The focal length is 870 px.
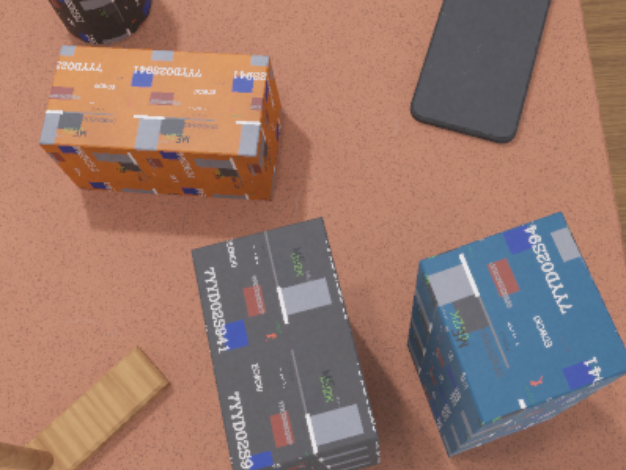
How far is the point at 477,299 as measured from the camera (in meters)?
0.353

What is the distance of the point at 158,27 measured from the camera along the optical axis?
2.042 ft

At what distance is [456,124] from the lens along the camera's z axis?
574 millimetres

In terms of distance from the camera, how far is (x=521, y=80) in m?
0.580

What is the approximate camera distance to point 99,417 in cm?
53.1

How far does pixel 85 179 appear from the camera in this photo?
1.867 feet

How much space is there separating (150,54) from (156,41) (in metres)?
0.097

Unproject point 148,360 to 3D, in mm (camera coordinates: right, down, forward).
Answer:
(-98, 74, 540)

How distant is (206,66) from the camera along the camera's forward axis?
52.2 centimetres

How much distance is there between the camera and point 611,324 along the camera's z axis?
0.346 m

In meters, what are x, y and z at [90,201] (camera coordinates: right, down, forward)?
(-0.147, -0.023, 0.586)

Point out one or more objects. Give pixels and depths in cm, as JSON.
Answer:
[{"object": "phone", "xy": [485, 41], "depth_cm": 59.1}, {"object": "box", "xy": [510, 334], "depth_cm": 34.8}]
